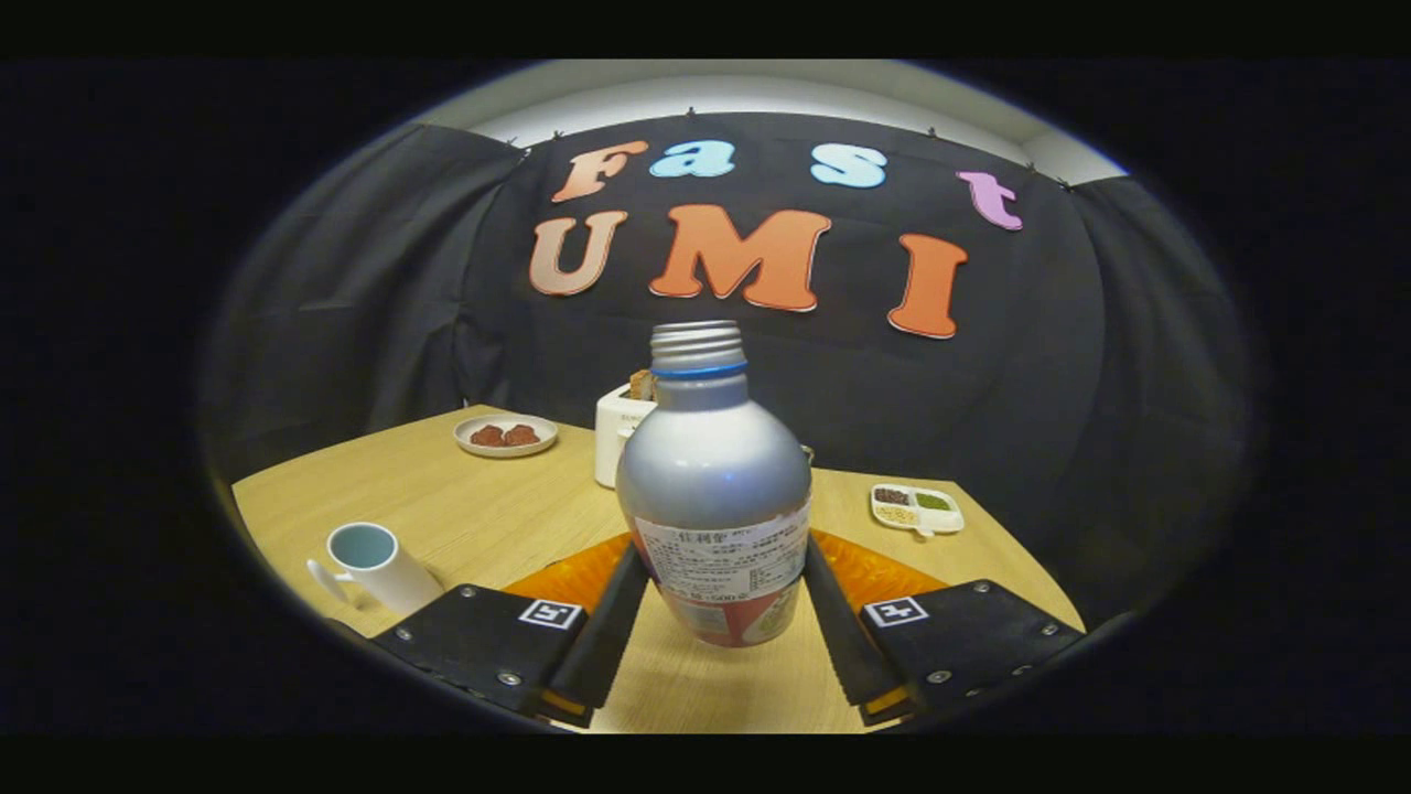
How wide does the hand have to open to take the bottle?
About 61 mm.
Of the white dish at (904, 516) and the bottle, which one is farther from the camera?
The white dish.
